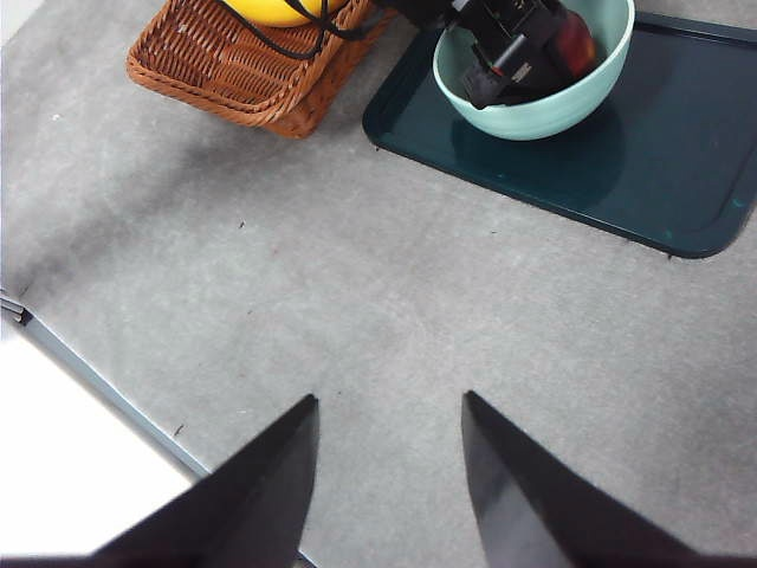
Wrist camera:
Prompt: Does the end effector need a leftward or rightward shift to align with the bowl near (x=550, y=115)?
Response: Right, as far as I can tell.

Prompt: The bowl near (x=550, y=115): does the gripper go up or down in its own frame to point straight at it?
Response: Go up.

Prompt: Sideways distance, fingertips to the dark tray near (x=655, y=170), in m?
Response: Looks like 0.163 m right.

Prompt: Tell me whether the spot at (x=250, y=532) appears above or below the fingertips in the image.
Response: The spot at (x=250, y=532) appears below the fingertips in the image.

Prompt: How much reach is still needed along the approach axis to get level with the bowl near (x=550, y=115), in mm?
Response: Roughly 215 mm ahead of the tips.

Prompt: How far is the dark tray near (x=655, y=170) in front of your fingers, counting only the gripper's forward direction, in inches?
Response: I'd say 8.9 in.

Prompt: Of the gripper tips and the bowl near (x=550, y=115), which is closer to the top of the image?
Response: The bowl near (x=550, y=115) is closer to the top edge than the gripper tips.

